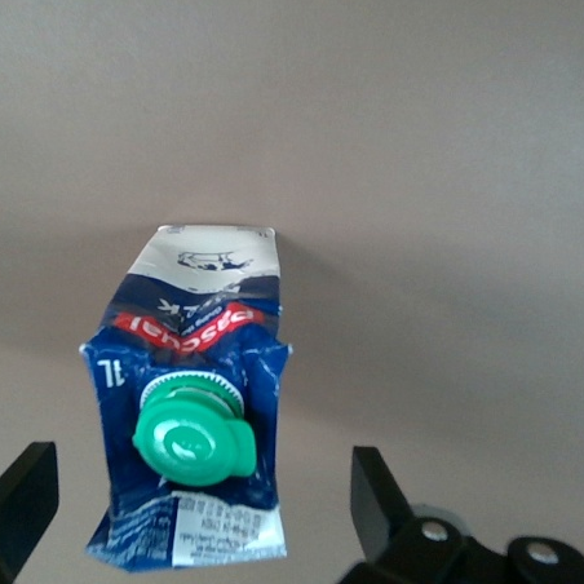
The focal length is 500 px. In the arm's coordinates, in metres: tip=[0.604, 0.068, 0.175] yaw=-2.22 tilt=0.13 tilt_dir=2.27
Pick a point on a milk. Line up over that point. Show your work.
Milk: at (194, 390)
Spot straight below the gripper: (209, 457)
Gap right in the picture: about -0.003 m
Gap up in the picture: about 0.033 m
Picture right, in the arm's axes = (cos(yaw), sin(yaw)) = (cos(-2.22), sin(-2.22)) = (-0.605, -0.797)
Picture up, in the arm's axes = (-sin(yaw), cos(yaw)) = (0.797, -0.605)
Move = gap right * picture right + gap up * picture up = -0.003 * (-0.605, -0.797) + 0.033 * (0.797, -0.605) = (0.028, -0.018) m
New position = tip + move = (0.604, 0.068) + (0.028, -0.018) = (0.632, 0.050) m
Length of the move = sqrt(0.028^2 + (-0.018)^2) = 0.033 m
Already lined up (within 0.02 m)? 0.033 >= 0.02, so no
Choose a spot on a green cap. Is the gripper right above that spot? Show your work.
Green cap: at (194, 439)
Spot straight below the gripper: (209, 457)
Gap right in the picture: about -0.002 m
Gap up in the picture: about 0.021 m
Picture right, in the arm's axes = (cos(yaw), sin(yaw)) = (cos(-2.22), sin(-2.22)) = (-0.605, -0.797)
Picture up, in the arm's axes = (-sin(yaw), cos(yaw)) = (0.797, -0.605)
Move = gap right * picture right + gap up * picture up = -0.002 * (-0.605, -0.797) + 0.021 * (0.797, -0.605) = (0.018, -0.011) m
New position = tip + move = (0.604, 0.068) + (0.018, -0.011) = (0.622, 0.057) m
Length of the move = sqrt(0.018^2 + (-0.011)^2) = 0.021 m
Lined up (within 0.02 m)? 0.021 >= 0.02, so no
